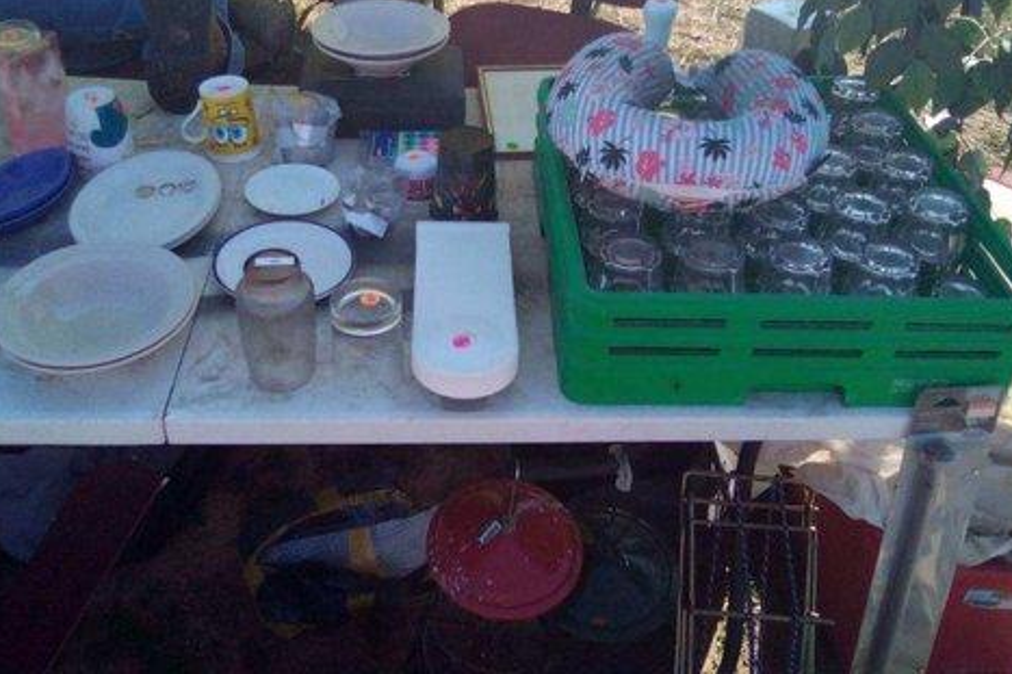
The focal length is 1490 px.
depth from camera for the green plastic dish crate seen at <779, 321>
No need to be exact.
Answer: 1.5 m.
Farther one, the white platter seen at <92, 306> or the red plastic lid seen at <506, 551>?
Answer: The red plastic lid.
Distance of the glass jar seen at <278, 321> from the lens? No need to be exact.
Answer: 1.5 m.
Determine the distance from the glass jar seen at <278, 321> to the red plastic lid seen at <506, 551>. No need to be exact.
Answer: 0.5 m.
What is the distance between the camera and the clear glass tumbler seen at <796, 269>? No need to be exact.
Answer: 1.6 m.
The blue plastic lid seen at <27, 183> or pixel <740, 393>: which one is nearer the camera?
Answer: Pixel <740, 393>.
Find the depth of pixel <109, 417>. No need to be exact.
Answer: 1.5 m.
